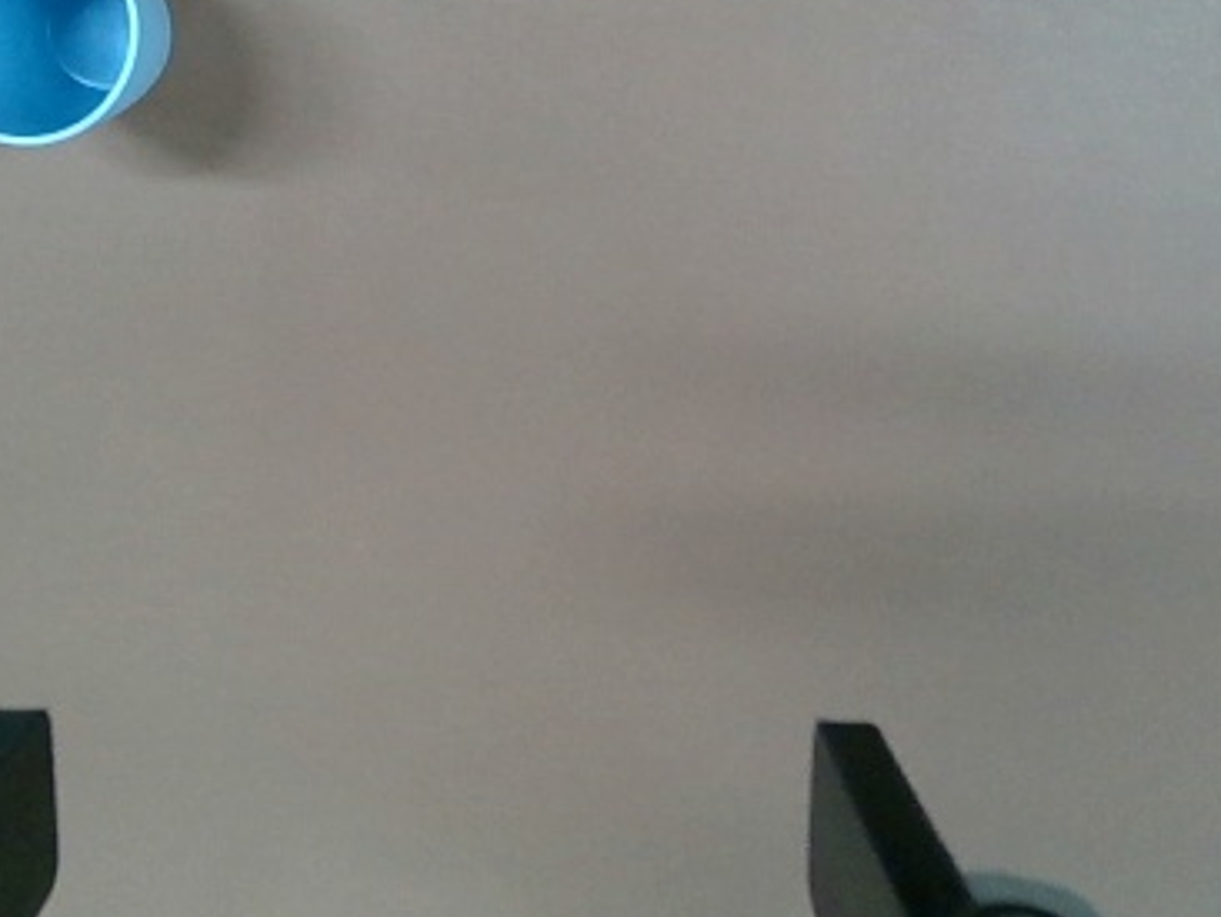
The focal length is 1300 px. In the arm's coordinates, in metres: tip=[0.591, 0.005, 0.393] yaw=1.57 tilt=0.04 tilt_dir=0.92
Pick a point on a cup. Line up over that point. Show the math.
Cup: pixel (31, 28)
Where the gripper would land: (462, 283)
Gap right in the image ≈ -0.171 m
Gap up in the image ≈ 0.110 m
Image right, in the arm's axes = (cos(yaw), sin(yaw)) = (cos(1.57), sin(1.57)) = (0.001, 1.000)
Image up, in the arm's axes = (-sin(yaw), cos(yaw)) = (-1.000, 0.001)
Move = gap right × image right + gap up × image up = -0.171 × (0.001, 1.000) + 0.110 × (-1.000, 0.001) = (-0.110, -0.171) m
Goal = tip + move = (0.591, 0.005) + (-0.110, -0.171) = (0.481, -0.166) m
Length of the move = √((-0.110)² + (-0.171)²) = 0.203 m
Lined up before moving (within 0.02 m)? 0.203 ≥ 0.02, so no
